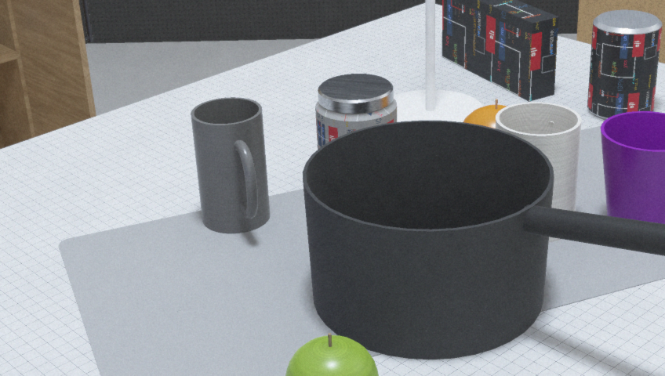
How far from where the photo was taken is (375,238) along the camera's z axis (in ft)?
2.594

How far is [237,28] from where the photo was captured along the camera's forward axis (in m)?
4.175

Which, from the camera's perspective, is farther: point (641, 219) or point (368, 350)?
point (641, 219)

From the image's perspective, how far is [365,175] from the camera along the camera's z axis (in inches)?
37.74

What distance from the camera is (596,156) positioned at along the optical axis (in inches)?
44.74

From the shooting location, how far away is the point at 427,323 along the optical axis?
2.672 ft

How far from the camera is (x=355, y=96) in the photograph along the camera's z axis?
105.3 cm

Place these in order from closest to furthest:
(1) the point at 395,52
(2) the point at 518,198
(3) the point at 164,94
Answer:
1. (2) the point at 518,198
2. (3) the point at 164,94
3. (1) the point at 395,52

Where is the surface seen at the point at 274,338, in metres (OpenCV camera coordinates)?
(-0.046, 0.121, 0.864)

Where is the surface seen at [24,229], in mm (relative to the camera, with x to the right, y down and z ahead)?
(-299, 40, 1047)

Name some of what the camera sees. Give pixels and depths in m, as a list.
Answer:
- box (503,44): 1.293 m
- can (623,63): 1.177 m

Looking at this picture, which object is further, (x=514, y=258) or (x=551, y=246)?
(x=551, y=246)

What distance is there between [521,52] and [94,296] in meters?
0.597

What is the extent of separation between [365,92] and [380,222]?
0.149m

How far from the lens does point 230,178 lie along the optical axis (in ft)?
3.259

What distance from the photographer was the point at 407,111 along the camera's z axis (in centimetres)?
123.0

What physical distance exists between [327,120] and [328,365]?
0.377 m

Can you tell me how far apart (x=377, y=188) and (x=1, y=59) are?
1.586 m
